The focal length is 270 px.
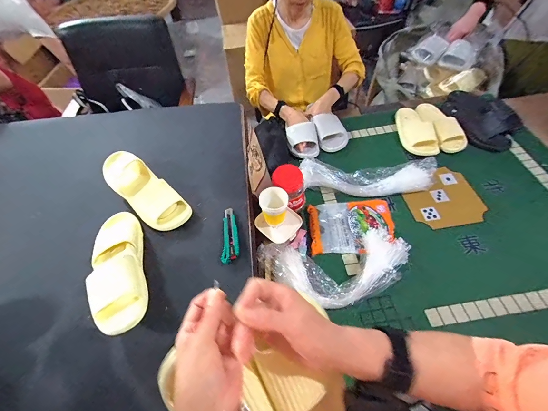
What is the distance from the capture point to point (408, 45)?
4.306 ft

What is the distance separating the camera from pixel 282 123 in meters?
1.076

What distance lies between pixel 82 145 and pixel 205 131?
0.553 m

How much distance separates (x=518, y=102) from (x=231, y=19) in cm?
177.8

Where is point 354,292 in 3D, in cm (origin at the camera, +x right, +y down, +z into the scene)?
(18.5, 20.1, 61.9)

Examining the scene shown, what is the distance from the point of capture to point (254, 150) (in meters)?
0.725

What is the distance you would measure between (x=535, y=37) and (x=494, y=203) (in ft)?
2.652

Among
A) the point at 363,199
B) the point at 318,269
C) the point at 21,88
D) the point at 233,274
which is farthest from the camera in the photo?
the point at 21,88

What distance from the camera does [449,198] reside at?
2.681 feet

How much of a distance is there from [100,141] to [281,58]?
78.6cm

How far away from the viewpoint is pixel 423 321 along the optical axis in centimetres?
62.9

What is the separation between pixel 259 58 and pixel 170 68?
52.6 centimetres

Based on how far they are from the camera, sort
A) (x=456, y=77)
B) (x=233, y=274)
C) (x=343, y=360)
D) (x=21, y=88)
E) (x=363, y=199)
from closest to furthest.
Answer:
(x=343, y=360), (x=233, y=274), (x=363, y=199), (x=456, y=77), (x=21, y=88)

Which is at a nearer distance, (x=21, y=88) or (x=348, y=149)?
(x=348, y=149)

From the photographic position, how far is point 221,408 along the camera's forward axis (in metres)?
0.221

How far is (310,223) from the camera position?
0.796 meters

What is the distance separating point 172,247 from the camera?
2.198 ft

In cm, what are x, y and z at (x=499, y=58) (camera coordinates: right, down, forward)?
(87.6, -57.3, 104.1)

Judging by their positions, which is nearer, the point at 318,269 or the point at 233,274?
the point at 233,274

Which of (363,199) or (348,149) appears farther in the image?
(348,149)

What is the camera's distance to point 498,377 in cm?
27.1

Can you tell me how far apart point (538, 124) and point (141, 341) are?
1.286 m

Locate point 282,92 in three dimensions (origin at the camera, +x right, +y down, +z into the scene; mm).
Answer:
(35, -472, 1113)
